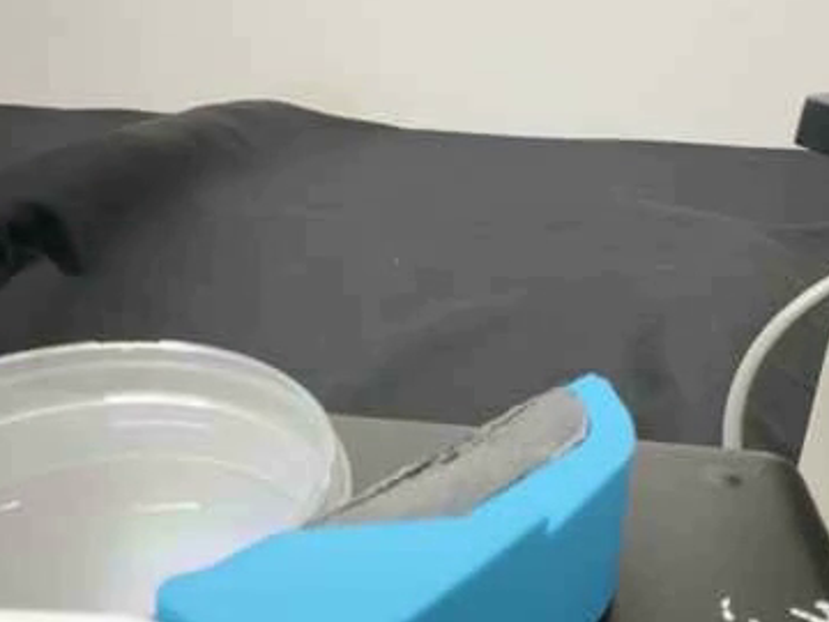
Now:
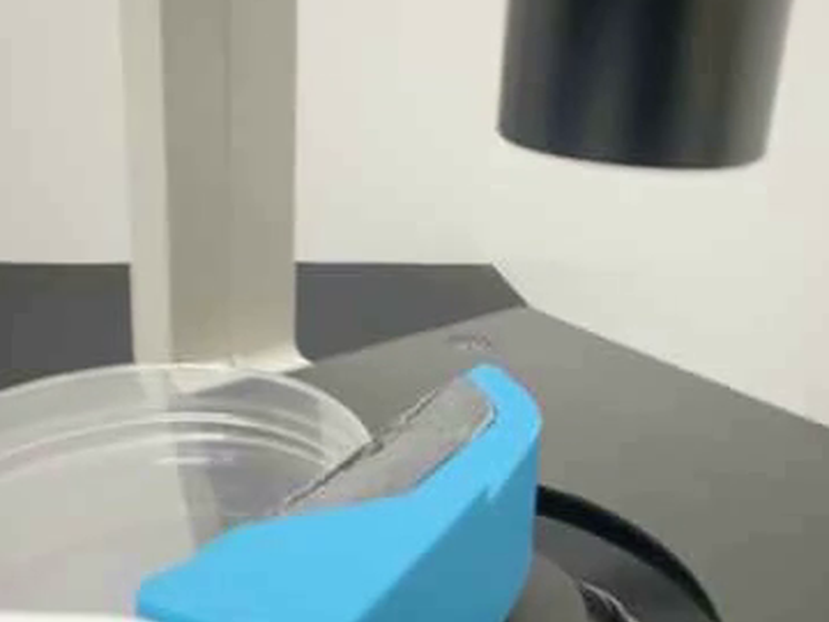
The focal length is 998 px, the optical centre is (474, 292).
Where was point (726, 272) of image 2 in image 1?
out of view
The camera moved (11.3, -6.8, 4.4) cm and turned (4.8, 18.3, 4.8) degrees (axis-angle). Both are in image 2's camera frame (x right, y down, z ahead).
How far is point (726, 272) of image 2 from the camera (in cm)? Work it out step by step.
In image 1: out of view, so can't triangulate
Depth: about 112.0 cm
